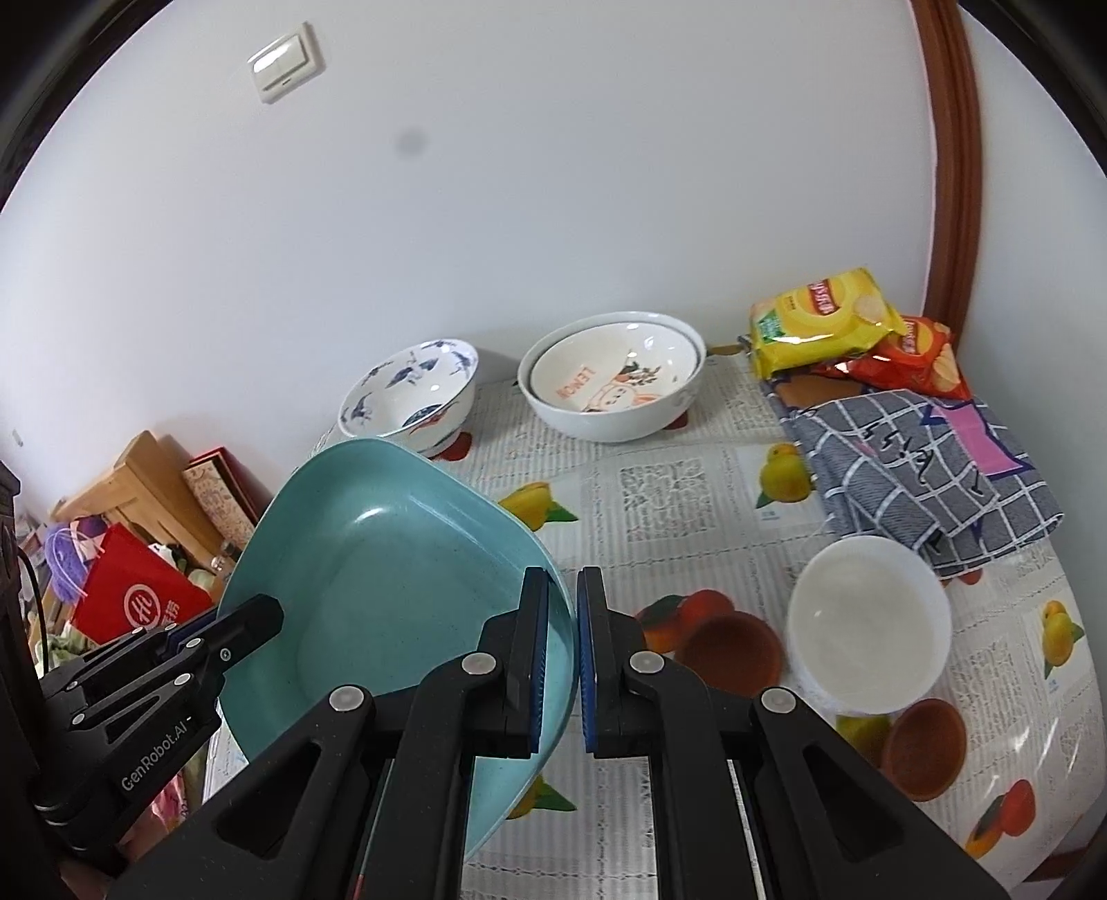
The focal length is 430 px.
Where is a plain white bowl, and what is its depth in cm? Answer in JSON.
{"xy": [632, 423], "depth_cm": 37.4}
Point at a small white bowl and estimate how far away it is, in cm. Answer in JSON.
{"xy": [413, 398], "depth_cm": 52.9}
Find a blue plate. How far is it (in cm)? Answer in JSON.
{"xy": [386, 563], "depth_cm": 15.5}
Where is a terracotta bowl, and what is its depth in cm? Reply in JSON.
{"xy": [732, 651], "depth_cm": 24.7}
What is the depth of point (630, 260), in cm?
45.8
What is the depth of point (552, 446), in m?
0.450
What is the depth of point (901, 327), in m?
0.312
